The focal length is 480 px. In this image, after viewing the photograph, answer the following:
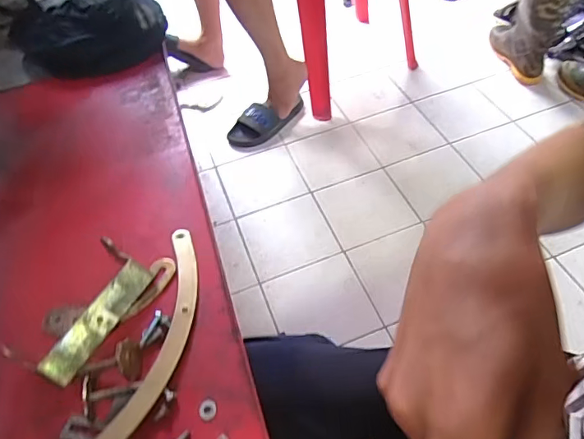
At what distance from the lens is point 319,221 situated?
3.812ft

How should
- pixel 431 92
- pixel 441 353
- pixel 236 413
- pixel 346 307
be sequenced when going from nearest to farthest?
pixel 441 353 < pixel 236 413 < pixel 346 307 < pixel 431 92

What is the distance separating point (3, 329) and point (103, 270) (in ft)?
0.379

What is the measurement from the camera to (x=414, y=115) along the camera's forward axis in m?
1.396

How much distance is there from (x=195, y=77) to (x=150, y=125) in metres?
1.049

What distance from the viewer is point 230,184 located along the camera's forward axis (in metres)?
1.275

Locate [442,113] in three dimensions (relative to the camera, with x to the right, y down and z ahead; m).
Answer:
(0.449, -0.317, 1.402)

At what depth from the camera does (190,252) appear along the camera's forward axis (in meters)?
0.523

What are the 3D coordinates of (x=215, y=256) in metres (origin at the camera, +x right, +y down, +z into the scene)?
(-0.081, 0.039, 0.523)

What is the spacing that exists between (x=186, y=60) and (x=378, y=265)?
1.022 m

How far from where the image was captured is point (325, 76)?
1.397 metres

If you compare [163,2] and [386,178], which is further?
[163,2]

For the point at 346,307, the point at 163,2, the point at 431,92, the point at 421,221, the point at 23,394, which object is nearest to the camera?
the point at 23,394

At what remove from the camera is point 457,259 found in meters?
0.199

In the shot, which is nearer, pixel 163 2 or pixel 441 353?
pixel 441 353

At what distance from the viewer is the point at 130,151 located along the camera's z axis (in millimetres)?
660

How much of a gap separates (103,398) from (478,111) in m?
1.304

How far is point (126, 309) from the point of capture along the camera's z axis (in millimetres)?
484

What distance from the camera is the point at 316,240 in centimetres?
112.5

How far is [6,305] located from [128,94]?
35.2 cm

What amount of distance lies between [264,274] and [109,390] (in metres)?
0.668

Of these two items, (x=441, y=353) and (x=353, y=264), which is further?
(x=353, y=264)

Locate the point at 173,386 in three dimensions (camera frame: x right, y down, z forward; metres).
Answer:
(-0.102, 0.145, 0.433)
